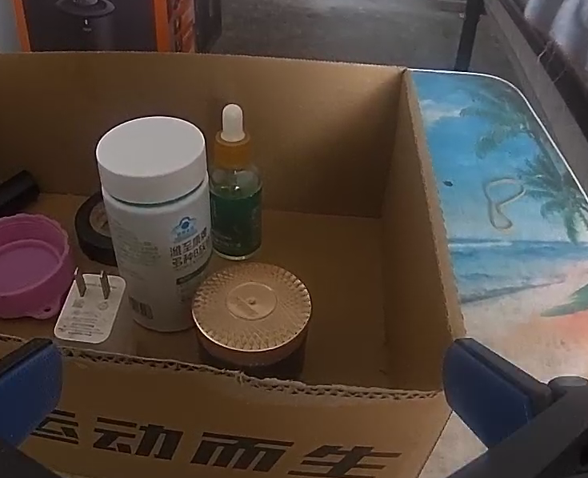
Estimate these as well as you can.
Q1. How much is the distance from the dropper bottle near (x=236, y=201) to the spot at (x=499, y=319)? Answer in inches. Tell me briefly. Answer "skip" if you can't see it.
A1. Around 6.6 in.

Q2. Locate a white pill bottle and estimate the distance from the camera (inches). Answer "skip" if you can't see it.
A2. (x=154, y=217), 10.3 in

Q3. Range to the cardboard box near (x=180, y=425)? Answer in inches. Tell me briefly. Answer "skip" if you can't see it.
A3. The depth is 7.8 in.

